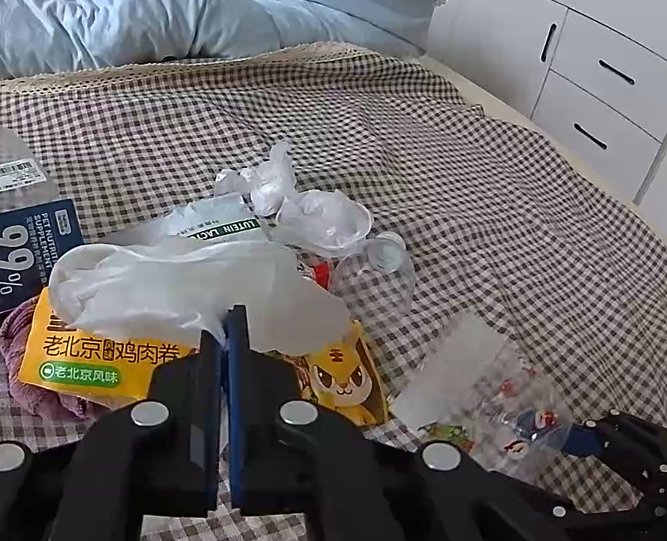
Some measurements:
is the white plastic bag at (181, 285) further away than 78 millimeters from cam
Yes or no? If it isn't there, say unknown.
yes
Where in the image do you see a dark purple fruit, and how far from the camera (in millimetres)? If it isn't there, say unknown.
unknown
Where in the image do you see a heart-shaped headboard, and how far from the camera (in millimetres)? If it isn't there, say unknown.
unknown
